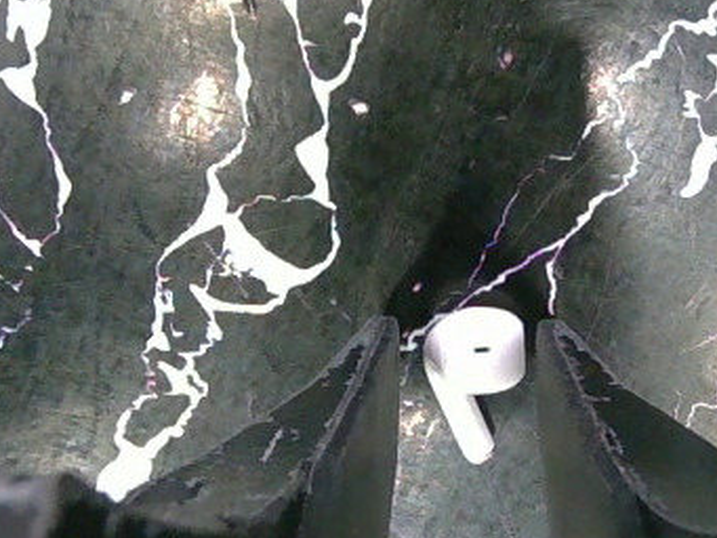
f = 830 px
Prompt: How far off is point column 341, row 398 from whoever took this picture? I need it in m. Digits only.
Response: 0.106

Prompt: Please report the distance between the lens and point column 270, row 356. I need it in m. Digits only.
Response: 0.158

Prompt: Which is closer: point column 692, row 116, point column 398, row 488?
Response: point column 692, row 116

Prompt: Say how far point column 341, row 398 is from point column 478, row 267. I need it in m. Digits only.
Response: 0.050

